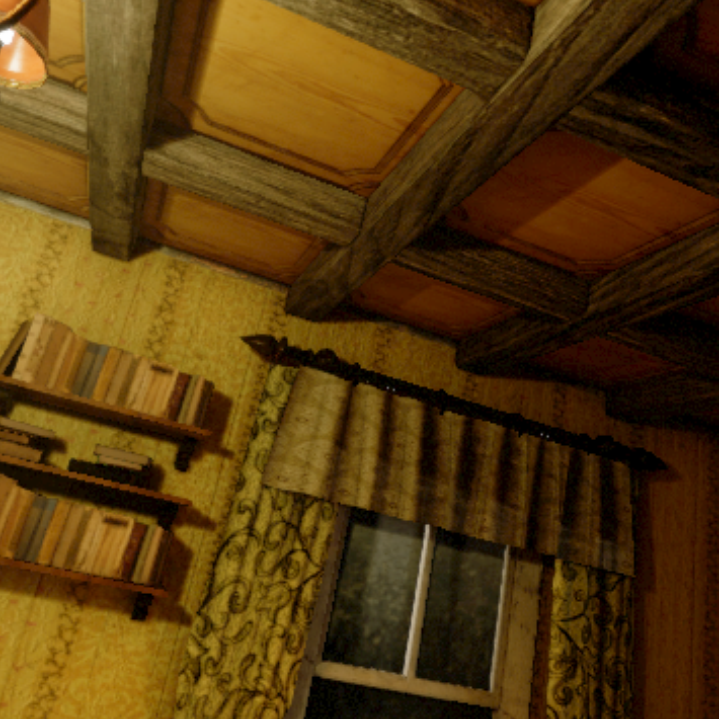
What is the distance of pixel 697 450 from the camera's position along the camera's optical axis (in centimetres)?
351

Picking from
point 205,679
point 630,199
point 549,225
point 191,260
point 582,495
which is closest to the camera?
point 630,199

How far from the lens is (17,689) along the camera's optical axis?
2.17 m

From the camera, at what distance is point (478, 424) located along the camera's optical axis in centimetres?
281

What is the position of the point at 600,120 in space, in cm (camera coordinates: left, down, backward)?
(-50, -50, -137)

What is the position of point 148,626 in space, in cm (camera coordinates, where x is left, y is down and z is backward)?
(77, 97, -236)

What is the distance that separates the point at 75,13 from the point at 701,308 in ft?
7.05

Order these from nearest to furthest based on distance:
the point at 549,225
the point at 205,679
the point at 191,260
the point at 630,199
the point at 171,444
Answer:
the point at 630,199 < the point at 549,225 < the point at 205,679 < the point at 171,444 < the point at 191,260

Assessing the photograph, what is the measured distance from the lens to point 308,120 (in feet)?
5.61

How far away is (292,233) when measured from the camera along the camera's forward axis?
7.73 ft

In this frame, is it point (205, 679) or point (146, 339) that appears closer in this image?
point (205, 679)

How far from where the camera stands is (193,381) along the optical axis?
7.75ft

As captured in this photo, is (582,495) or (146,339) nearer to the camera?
(146,339)

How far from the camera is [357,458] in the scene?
2554mm

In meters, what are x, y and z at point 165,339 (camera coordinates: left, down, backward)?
(0.80, -0.09, -2.59)

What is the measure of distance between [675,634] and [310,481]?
6.62 feet

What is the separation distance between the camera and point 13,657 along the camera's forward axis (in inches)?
85.8

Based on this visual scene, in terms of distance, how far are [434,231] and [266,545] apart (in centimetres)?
129

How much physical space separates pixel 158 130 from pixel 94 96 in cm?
27

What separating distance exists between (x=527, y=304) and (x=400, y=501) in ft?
3.00

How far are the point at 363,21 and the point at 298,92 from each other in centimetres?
43

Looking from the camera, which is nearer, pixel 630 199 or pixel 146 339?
pixel 630 199

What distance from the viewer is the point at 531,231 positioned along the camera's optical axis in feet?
6.72
